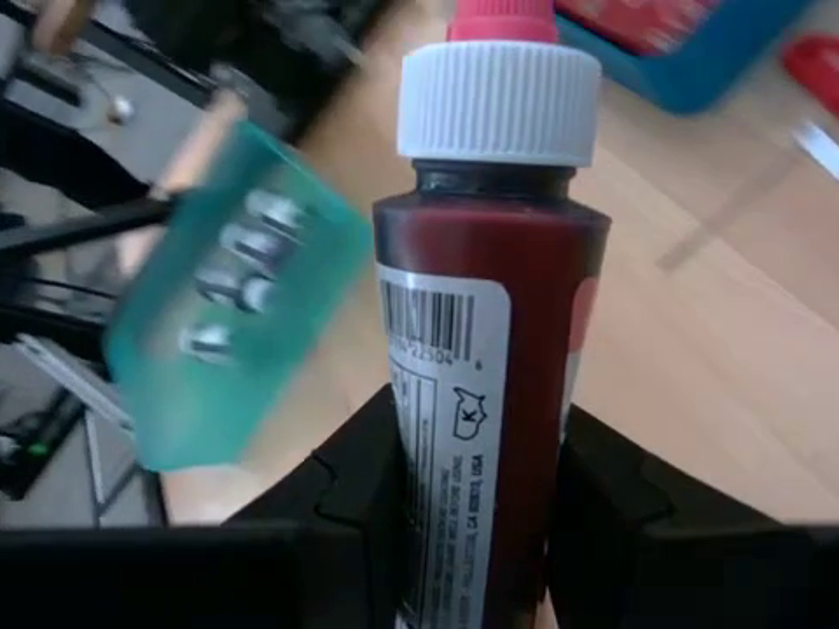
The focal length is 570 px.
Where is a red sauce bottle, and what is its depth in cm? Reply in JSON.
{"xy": [492, 243], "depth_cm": 6.7}
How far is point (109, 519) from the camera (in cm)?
221.7
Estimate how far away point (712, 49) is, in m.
0.26
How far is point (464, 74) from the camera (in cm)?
6.8
